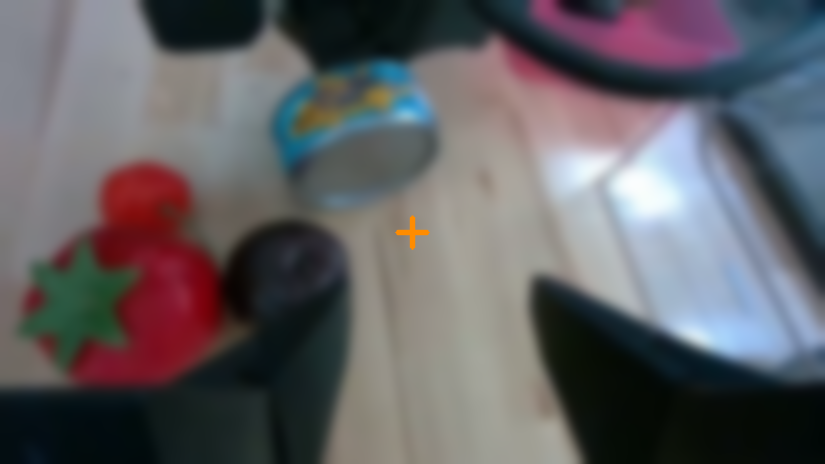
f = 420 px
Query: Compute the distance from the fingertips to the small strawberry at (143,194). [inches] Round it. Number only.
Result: 6
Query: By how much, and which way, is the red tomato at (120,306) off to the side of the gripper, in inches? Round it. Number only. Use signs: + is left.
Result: +4
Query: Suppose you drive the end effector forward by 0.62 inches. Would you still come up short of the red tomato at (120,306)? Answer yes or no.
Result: yes
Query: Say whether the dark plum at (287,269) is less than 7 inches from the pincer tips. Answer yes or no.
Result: yes
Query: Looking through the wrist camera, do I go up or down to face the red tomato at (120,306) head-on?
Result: down
